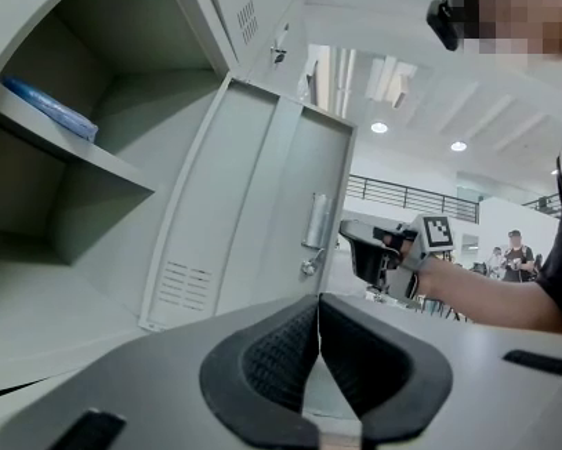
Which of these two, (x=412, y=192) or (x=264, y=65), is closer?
(x=264, y=65)

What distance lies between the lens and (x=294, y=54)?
1.775 feet

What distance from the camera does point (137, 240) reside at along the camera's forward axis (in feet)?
1.037

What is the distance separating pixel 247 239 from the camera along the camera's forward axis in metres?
0.317

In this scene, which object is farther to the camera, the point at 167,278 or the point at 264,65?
the point at 264,65

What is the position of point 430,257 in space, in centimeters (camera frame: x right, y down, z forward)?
(22.3, 5.6, 26.7)

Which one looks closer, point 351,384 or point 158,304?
point 351,384

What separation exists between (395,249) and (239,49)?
0.441 m

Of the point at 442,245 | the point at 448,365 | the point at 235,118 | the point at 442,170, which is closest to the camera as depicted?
the point at 448,365

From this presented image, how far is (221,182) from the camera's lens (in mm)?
323

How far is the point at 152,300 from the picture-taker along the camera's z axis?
28.6 cm

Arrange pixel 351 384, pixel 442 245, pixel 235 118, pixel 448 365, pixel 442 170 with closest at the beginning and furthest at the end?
pixel 448 365, pixel 351 384, pixel 442 245, pixel 235 118, pixel 442 170

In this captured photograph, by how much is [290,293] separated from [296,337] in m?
0.243

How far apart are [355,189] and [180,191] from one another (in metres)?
6.224

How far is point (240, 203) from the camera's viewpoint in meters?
0.322

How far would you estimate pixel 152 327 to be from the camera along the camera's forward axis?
0.927ft

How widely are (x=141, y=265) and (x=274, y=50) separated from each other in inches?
21.17

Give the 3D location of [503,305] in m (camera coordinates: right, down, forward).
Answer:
(0.340, 0.144, 0.210)

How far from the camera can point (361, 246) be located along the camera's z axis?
35.3 cm

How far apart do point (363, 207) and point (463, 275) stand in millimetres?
6080

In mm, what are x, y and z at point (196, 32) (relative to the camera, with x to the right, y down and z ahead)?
(-139, -276, 229)

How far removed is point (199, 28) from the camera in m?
0.222

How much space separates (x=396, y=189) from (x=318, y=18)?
566.4cm
